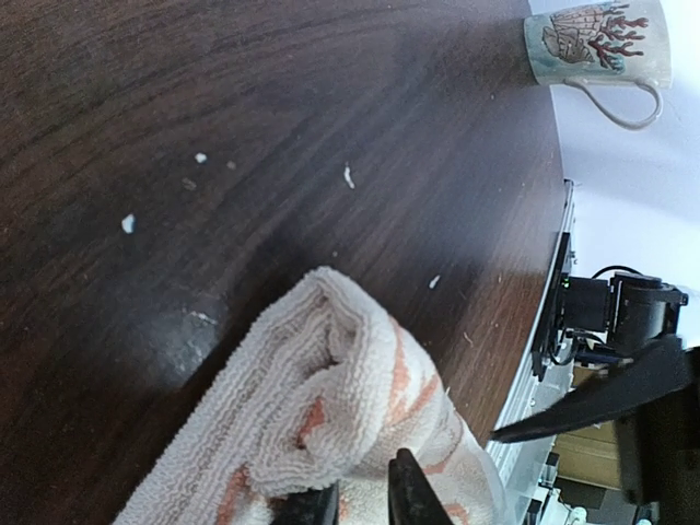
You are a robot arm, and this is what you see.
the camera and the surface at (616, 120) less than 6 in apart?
No
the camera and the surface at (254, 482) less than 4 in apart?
Yes
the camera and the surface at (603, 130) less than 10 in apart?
No
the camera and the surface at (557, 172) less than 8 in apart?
No
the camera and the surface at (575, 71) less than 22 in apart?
Yes
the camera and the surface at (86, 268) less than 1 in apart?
No
